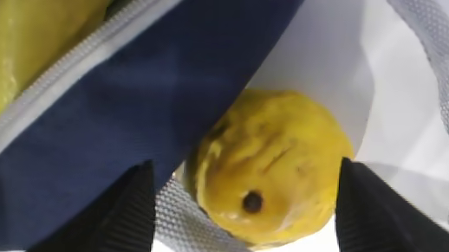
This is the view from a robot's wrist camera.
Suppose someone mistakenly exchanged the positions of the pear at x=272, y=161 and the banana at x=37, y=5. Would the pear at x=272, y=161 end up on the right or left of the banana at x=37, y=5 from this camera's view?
left
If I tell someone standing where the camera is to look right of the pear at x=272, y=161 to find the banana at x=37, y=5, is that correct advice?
no
